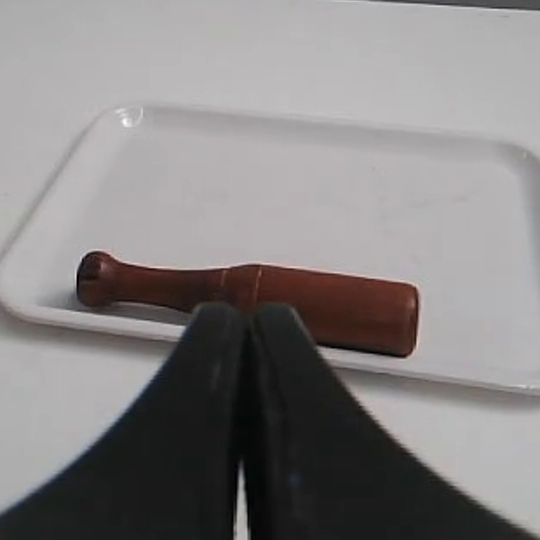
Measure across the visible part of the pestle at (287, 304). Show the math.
Actual size ≈ 14.9 cm
Edge pixels: (76, 276), (418, 322)
Size in pixels = √((418 − 76)² + (322 − 276)²) = 345 px
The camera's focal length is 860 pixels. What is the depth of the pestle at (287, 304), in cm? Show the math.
Distance from the camera = focal length × actual size / size in pixels = 860 × 14.9 / 345 = 37.1 cm
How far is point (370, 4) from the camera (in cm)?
71.4
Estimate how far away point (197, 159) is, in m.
0.50
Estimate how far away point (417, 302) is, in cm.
35.6
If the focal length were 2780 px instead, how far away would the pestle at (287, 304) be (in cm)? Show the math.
Distance from the camera = focal length × actual size / size in pixels = 2780 × 14.9 / 345 = 120.1 cm
